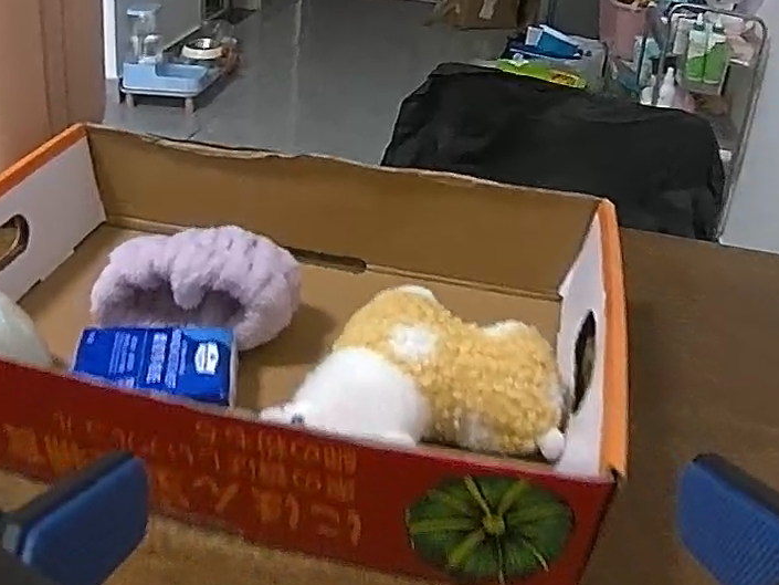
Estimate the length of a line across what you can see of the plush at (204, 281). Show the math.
Physical span ≈ 9.8 cm
Edges: (105, 265), (300, 298)
Apparent span = √((300 − 105)² + (298 − 265)²) = 198 px
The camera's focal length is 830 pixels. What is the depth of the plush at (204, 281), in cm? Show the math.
Distance = focal length × physical span / apparent span = 830 × 9.8 / 198 = 41.1 cm
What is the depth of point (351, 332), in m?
0.354
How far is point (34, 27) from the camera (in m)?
0.464
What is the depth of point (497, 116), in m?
1.228
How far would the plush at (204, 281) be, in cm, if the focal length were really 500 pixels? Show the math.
Distance = focal length × physical span / apparent span = 500 × 9.8 / 198 = 24.7 cm
